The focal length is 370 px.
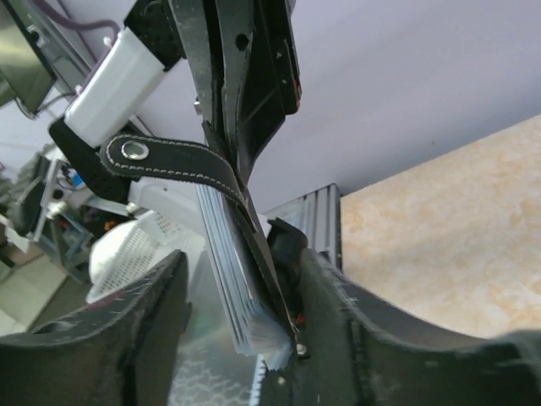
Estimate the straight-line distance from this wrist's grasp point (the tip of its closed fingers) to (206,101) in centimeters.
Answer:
10.5

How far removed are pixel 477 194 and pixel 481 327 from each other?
225mm

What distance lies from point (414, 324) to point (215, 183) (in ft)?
0.332

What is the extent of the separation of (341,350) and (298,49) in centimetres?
65.5

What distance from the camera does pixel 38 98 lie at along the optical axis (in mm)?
685

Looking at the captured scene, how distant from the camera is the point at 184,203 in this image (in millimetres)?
482

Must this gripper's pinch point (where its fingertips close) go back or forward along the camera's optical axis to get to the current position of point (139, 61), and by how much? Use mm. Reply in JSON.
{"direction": "forward", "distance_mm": 199}

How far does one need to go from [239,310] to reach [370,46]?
0.597m

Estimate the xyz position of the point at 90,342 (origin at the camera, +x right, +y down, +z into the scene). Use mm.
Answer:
(-30, 23, 59)

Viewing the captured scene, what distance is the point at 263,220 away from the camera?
0.526 metres

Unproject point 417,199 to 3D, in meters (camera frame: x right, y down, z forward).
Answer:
(0.249, -0.006, 0.632)

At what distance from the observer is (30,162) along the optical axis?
69.3 centimetres

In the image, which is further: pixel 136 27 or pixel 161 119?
pixel 161 119

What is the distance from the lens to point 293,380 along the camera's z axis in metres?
0.491

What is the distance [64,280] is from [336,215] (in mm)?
4141

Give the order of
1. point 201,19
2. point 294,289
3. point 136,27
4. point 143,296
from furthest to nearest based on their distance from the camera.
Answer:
1. point 294,289
2. point 136,27
3. point 201,19
4. point 143,296

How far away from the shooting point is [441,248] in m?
0.527

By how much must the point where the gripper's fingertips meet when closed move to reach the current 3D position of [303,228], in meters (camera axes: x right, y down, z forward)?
(0.076, 0.031, 0.605)

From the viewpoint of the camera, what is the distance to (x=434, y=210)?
0.591 metres

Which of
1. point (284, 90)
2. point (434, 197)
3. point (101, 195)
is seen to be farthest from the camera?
point (434, 197)

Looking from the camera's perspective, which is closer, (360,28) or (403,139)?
(360,28)

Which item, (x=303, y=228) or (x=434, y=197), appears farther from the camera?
(x=303, y=228)

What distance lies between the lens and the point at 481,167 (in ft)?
1.973

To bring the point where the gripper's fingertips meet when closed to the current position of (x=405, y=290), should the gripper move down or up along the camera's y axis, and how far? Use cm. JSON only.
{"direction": "down", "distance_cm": 9.9}

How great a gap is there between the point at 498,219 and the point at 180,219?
435 mm

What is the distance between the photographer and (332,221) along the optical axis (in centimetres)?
71.5

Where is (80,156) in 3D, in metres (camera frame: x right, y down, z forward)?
(-0.240, -0.059, 0.449)
